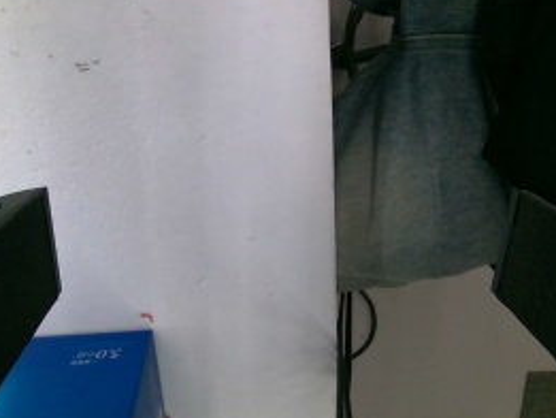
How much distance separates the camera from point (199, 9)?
28.9cm

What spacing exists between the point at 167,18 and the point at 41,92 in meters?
0.097

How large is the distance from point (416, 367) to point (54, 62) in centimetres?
119.4

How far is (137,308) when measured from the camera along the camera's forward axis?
348 mm

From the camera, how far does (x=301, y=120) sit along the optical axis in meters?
0.320

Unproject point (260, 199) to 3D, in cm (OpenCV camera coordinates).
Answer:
(-1.3, -0.7, 33.4)

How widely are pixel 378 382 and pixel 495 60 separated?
1047 mm

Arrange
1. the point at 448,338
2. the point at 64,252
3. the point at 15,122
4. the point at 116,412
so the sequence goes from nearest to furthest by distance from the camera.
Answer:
the point at 116,412, the point at 15,122, the point at 64,252, the point at 448,338

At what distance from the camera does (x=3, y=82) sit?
11.26 inches

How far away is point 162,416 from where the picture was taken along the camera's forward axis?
0.369 metres

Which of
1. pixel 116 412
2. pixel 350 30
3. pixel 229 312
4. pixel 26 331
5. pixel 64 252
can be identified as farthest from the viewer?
pixel 350 30

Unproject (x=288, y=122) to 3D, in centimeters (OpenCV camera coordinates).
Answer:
(0.7, -5.9, 31.9)

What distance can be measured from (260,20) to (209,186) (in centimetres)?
11.7

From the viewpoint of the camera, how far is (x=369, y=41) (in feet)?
2.682

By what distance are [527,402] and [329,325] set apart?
1.228 metres

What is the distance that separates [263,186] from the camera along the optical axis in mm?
331

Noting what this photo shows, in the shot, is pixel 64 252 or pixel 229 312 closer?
pixel 64 252

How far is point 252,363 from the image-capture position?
37.4 cm

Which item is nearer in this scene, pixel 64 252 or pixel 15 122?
pixel 15 122

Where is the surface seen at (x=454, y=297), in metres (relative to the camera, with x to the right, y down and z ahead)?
(0.432, 0.217, 1.191)

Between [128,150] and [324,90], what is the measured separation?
0.460 feet

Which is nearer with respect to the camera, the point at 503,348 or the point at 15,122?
the point at 15,122

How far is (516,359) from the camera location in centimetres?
127.9
